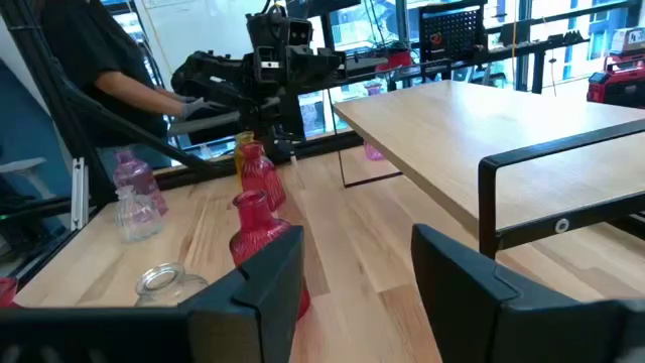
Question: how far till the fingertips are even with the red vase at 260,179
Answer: 39.3 centimetres

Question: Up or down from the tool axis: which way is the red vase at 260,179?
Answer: Down

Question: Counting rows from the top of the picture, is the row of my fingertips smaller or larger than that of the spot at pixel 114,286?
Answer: Smaller

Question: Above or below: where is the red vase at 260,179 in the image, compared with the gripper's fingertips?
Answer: Above

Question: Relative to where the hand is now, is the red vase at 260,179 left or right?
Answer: Left

